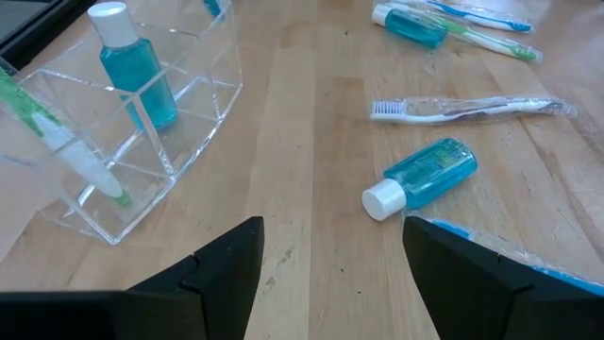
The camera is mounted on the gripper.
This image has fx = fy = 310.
(1) Which way should the small blue bottle at [435, 169] slide to reach the nearer side edge of the photo, right or left?
Solution: right
(2) From the camera's view, is it false that the small blue bottle at [435, 169] is to the left of the gripper?
Solution: yes
